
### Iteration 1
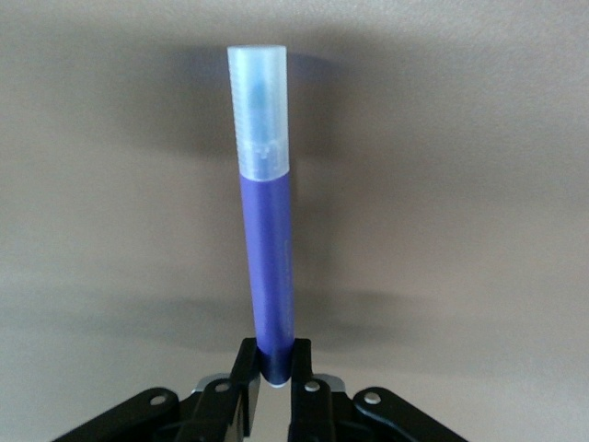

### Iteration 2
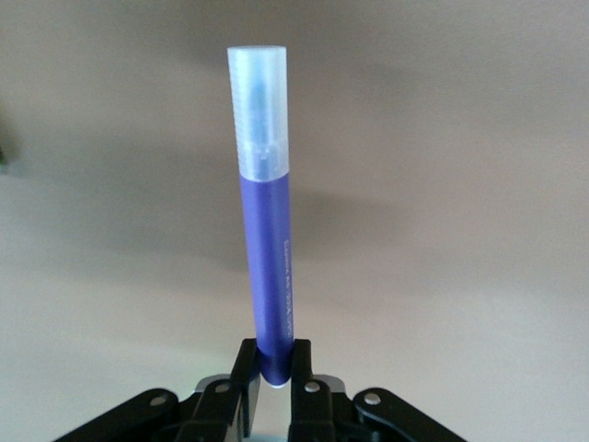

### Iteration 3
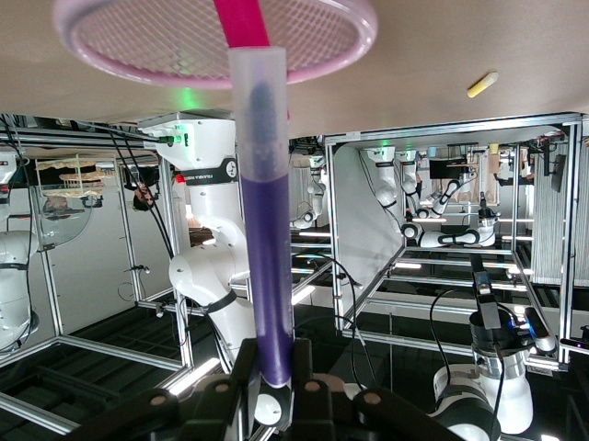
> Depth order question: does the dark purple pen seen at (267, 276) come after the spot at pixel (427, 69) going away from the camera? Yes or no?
no
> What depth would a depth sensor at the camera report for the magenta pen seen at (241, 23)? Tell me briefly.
It's 3.5 inches away.
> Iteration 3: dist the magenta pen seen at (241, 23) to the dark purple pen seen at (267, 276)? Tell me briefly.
2.9 inches
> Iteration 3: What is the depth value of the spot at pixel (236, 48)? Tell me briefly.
That's 3.4 inches.
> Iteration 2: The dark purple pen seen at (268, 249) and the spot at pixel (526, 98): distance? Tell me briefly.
It comes to 4.6 inches.
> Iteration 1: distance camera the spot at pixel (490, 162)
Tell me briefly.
Somewhere near 4.4 inches.
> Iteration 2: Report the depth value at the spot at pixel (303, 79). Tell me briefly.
5.4 inches, roughly.
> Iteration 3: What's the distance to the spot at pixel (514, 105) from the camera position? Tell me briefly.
35.7 inches from the camera.
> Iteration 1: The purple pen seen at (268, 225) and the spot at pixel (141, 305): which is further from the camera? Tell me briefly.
The spot at pixel (141, 305) is further away.
